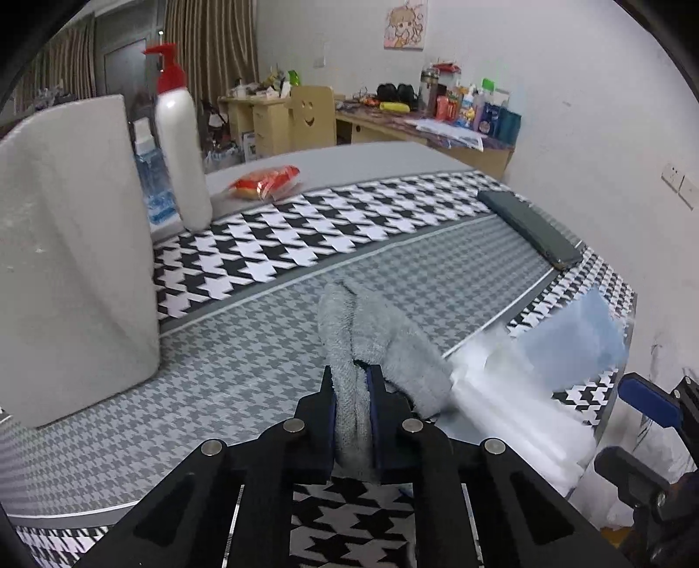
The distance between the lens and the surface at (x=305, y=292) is 19 cm.
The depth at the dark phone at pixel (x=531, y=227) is 27 cm.
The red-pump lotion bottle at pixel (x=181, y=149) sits 17 cm from the camera.
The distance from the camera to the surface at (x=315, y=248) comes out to 22 cm.
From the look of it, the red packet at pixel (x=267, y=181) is 26 cm from the camera.
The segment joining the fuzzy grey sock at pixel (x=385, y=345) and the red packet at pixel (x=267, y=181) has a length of 23 cm.
